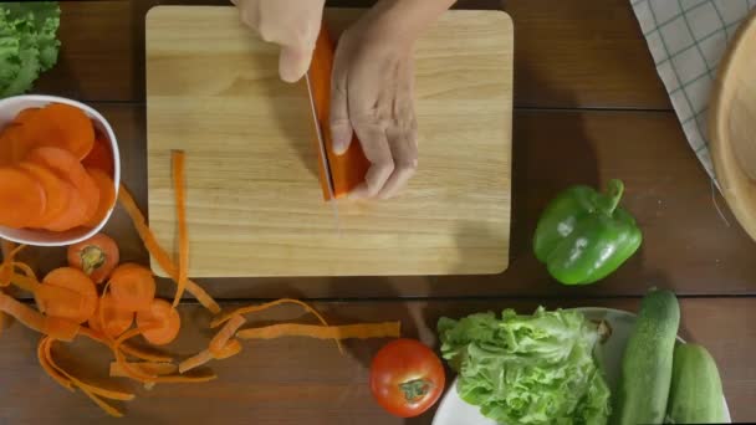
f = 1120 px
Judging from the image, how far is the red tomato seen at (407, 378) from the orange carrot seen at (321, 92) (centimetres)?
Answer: 26.5 centimetres
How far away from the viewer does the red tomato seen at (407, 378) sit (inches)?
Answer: 39.0 inches
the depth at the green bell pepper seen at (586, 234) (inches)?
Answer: 39.4 inches
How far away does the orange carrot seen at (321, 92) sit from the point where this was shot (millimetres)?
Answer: 1003 millimetres
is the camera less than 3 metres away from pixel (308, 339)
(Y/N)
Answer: Y
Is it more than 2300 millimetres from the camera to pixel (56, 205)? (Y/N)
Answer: N
